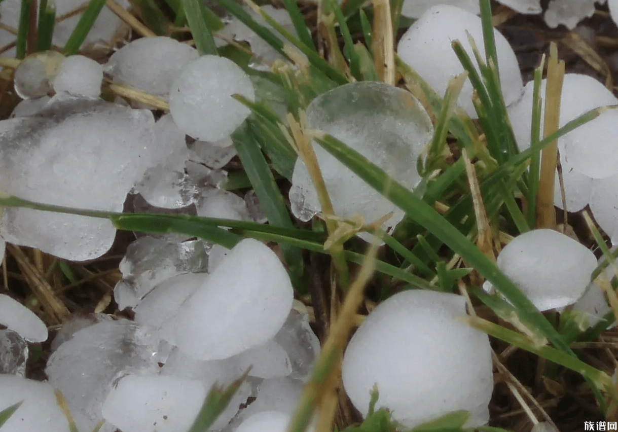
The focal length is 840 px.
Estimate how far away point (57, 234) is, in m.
0.122
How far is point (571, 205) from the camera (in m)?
0.126
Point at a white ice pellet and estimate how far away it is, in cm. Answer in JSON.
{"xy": [445, 61], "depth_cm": 13.0}
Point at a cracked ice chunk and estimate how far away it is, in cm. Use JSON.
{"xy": [368, 136], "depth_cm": 11.5}
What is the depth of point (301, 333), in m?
0.120
